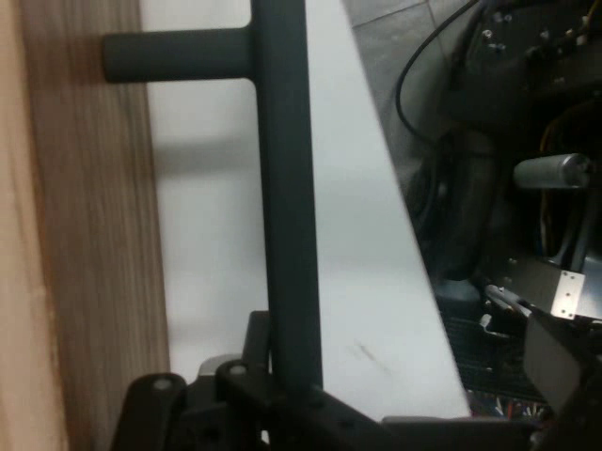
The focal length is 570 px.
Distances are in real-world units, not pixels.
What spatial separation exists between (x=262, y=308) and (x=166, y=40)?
13.8cm

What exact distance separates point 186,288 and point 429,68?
0.733 m

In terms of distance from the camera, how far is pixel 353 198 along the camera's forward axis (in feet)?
0.790

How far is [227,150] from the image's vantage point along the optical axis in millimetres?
237

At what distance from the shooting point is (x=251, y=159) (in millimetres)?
238

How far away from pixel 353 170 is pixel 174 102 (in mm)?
79

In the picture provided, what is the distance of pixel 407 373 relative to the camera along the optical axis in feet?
0.826

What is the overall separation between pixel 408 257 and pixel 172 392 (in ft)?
0.492

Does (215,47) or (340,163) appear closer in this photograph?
(215,47)

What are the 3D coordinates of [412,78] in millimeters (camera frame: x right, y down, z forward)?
(171, -226, 881)

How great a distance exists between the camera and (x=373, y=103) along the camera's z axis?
0.777 ft

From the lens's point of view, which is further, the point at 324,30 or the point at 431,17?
the point at 431,17

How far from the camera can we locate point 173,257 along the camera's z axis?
0.242 m

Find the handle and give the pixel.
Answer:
[281, 188]

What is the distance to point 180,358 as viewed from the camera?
247mm

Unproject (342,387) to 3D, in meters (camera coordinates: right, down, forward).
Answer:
(0.018, 0.072, 0.251)

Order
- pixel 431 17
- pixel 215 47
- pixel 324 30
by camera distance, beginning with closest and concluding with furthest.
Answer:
pixel 215 47 → pixel 324 30 → pixel 431 17

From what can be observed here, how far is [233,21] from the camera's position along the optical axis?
0.231m
